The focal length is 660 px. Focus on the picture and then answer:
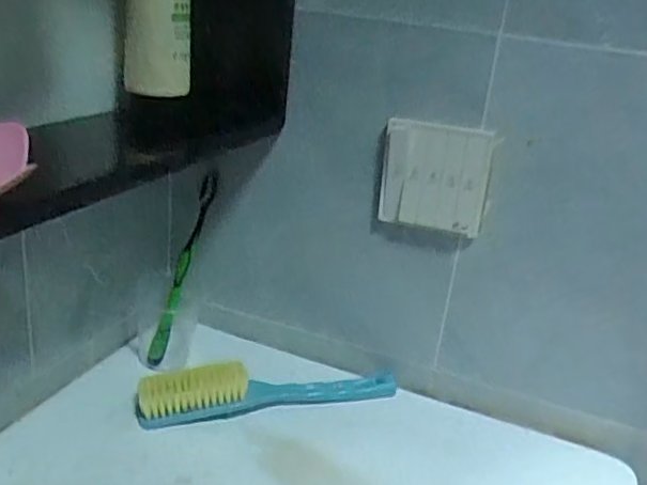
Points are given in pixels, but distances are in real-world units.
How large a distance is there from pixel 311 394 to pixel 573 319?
9.25 inches

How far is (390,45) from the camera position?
52.8 centimetres

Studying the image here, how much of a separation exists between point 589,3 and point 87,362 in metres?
0.510

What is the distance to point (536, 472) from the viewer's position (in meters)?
0.537

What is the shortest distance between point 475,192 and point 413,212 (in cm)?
5.3

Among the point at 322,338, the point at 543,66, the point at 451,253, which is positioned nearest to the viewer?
the point at 543,66

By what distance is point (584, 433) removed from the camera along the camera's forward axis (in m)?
0.573

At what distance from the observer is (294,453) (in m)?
0.540

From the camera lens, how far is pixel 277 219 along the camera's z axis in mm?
661

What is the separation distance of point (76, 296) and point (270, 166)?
20.3 centimetres

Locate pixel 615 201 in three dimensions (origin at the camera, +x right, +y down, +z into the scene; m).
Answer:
(0.223, -0.031, 0.503)

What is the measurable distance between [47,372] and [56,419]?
0.134 ft

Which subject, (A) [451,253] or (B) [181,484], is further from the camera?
(A) [451,253]

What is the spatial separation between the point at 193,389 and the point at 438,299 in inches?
8.95

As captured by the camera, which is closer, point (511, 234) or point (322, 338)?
point (511, 234)

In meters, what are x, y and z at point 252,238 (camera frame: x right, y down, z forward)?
(-0.071, -0.004, 0.664)

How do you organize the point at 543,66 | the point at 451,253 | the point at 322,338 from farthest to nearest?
the point at 322,338 > the point at 451,253 > the point at 543,66

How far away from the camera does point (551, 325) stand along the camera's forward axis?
0.555 metres

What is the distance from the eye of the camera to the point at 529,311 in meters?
0.558

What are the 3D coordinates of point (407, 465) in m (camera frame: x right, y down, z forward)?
(0.069, 0.181, 0.535)

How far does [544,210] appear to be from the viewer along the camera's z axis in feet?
1.722

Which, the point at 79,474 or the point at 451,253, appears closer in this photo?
the point at 79,474

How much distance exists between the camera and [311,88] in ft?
1.807
